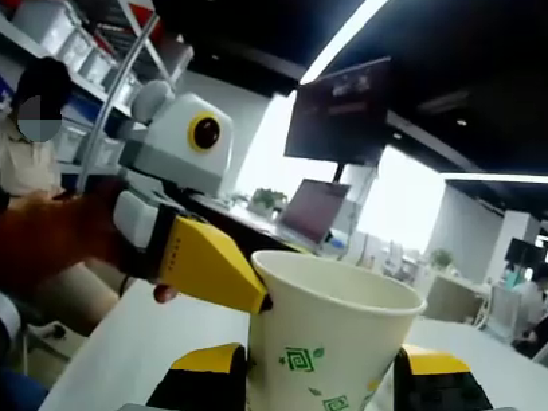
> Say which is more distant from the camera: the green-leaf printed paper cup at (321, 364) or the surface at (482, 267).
surface at (482, 267)
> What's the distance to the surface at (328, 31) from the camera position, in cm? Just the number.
273
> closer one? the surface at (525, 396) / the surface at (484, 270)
surface at (525, 396)
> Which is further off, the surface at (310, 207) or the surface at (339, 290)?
surface at (310, 207)
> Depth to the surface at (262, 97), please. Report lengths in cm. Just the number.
488
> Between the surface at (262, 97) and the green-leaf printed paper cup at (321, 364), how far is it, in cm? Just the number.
520
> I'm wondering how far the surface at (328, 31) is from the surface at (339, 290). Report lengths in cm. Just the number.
332
